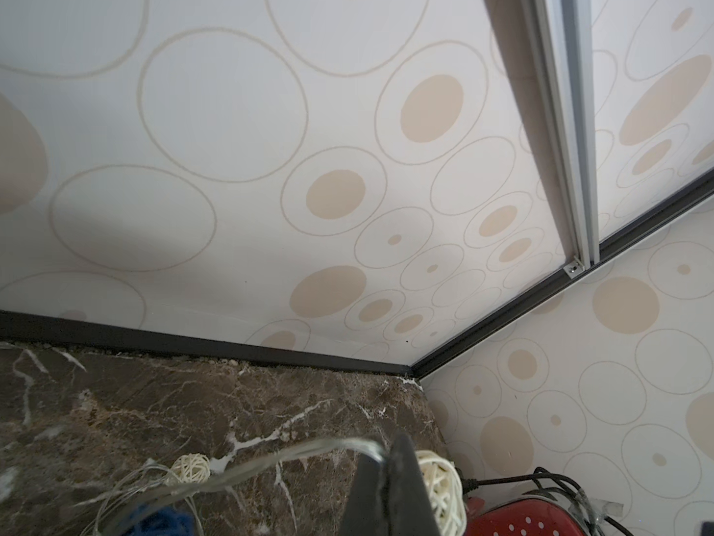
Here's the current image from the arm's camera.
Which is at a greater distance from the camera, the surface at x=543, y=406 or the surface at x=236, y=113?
the surface at x=543, y=406
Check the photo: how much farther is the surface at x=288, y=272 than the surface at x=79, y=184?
about 14.7 cm
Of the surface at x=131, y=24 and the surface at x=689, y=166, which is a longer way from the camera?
the surface at x=689, y=166
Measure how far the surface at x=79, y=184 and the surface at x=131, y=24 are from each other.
about 10.9 cm
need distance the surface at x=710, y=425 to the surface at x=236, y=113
about 77.8 cm
